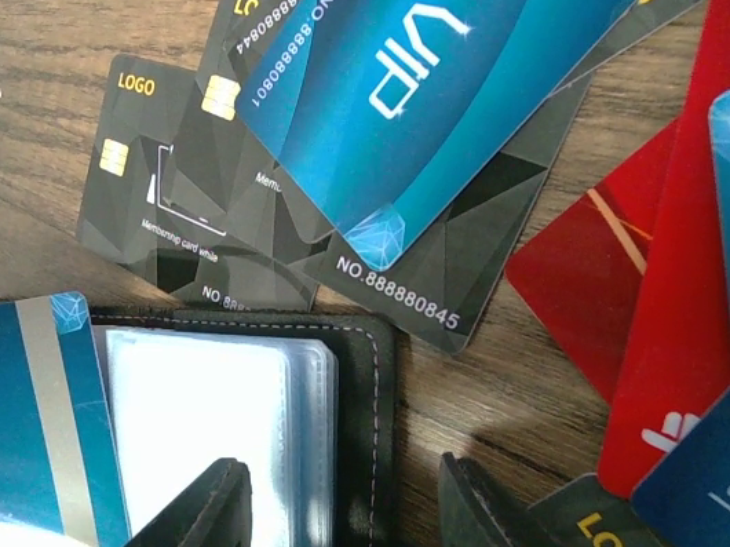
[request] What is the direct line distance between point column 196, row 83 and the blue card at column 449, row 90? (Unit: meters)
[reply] 0.066 metres
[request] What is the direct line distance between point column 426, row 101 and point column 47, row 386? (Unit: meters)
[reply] 0.113 metres
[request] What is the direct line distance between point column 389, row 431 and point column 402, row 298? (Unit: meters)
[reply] 0.025 metres
